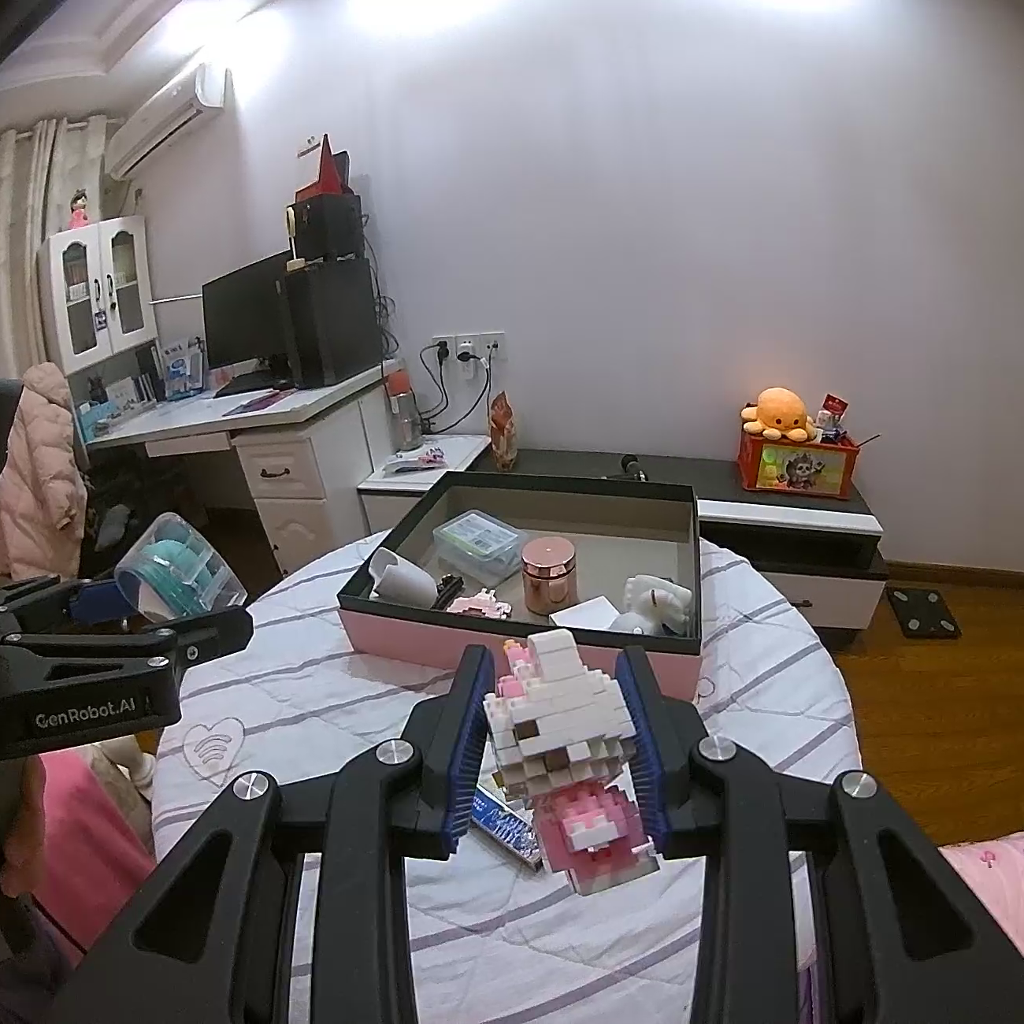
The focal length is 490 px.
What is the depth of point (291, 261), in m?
1.06
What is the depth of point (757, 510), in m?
1.17
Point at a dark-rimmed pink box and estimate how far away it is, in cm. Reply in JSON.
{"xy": [628, 528], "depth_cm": 52.0}
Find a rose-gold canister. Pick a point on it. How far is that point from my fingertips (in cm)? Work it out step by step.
Where the fingertips would meet: at (554, 673), depth ≈ 12.9 cm
Rose-gold canister: at (549, 559), depth ≈ 38.9 cm
Forward = object depth − fingertip depth = 38.9 − 12.9 = 26.0 cm
Right of the fingertips ≈ -0.2 cm
Down from the fingertips ≈ -2.0 cm
Total distance = √(forward² + right² + down²) = √(26.0² + (-0.2)² + (-2.0)²) = 26.1 cm
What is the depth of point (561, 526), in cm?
53.4
